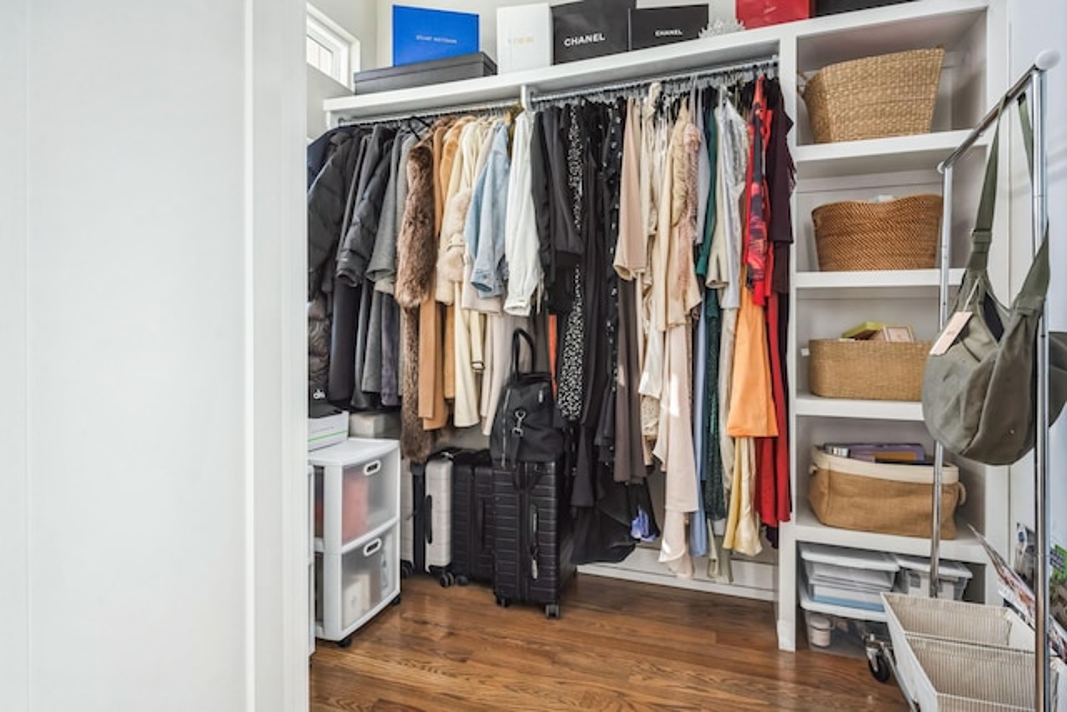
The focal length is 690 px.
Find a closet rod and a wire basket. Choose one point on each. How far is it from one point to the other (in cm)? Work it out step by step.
Closet rod: at (659, 79), depth ≈ 217.5 cm
Wire basket: at (947, 629), depth ≈ 159.4 cm
Difference in the image plane ≈ 160.8 cm
Depth difference = 217.5 - 159.4 = 58.1 cm
Straight-line distance = sqrt(difference in the image plane^2 + depth difference^2) = sqrt(160.8^2 + 58.1^2) = 171.0 cm
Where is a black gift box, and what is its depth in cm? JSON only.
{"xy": [424, 74], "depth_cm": 241.8}
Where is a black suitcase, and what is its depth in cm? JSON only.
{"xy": [532, 534], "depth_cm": 210.0}
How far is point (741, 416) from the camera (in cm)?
187.1
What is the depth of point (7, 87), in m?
0.773
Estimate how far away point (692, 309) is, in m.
1.951
